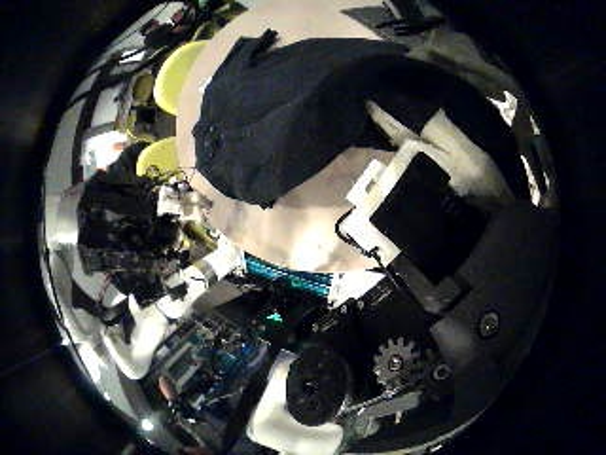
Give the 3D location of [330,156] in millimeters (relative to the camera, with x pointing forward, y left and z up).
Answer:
(236, -57, 119)

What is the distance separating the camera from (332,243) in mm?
295

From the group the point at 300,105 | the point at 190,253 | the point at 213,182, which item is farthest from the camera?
the point at 190,253

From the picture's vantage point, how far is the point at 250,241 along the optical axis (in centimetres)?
38.6

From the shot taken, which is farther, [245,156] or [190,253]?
[190,253]

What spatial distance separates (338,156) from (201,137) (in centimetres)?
38.2

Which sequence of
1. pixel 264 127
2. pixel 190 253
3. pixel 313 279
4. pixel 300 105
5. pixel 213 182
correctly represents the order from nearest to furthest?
pixel 300 105 < pixel 264 127 < pixel 213 182 < pixel 313 279 < pixel 190 253

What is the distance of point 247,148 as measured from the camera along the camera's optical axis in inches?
11.31

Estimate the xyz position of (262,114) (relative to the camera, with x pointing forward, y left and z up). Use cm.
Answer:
(24.4, 7.4, 22.4)

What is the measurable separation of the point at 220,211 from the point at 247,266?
9.55 inches

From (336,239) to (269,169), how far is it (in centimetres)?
20.0

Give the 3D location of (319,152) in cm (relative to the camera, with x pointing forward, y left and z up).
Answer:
(23.4, -3.6, 12.5)

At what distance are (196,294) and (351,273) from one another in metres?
0.45

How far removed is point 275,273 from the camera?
0.48 meters

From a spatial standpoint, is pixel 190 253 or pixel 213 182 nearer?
pixel 213 182

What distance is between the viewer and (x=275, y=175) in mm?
281

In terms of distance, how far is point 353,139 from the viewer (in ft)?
0.67

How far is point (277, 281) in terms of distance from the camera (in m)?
0.48

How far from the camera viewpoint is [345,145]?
8.49 inches

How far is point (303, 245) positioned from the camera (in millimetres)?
323

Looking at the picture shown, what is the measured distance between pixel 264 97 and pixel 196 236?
6.009ft

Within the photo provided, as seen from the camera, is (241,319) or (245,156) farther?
(241,319)

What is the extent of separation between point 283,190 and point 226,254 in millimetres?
333
